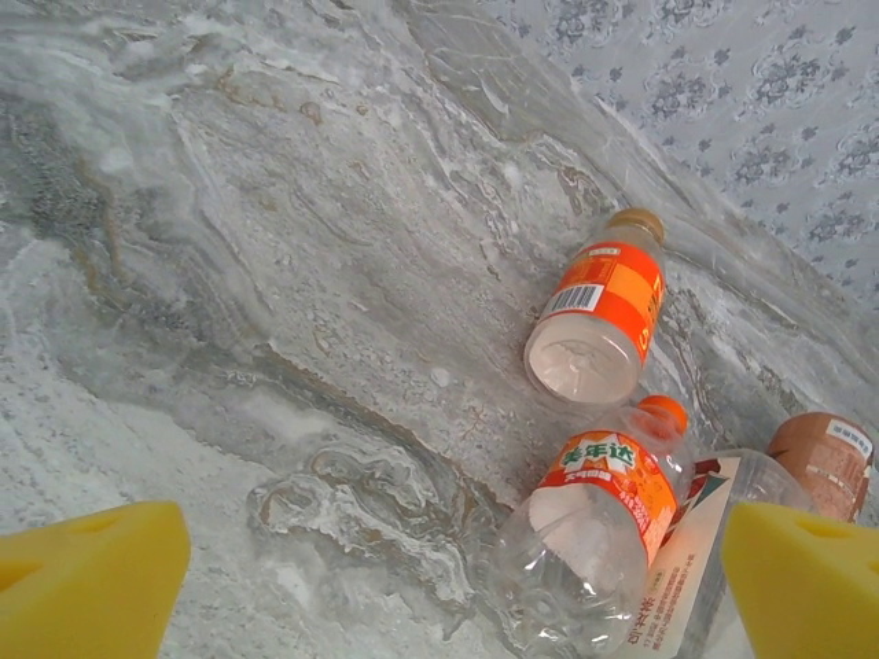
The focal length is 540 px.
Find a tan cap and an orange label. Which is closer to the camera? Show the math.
Tan cap: pixel (642, 218), depth ≈ 35.4 cm
Orange label: pixel (606, 459), depth ≈ 24.1 cm
Compare the depths: 24.1 < 35.4
Closer to the camera: orange label
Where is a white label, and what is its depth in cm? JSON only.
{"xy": [681, 559], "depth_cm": 24.3}
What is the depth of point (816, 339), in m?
0.504
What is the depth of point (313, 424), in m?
0.231
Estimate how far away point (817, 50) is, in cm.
43.4
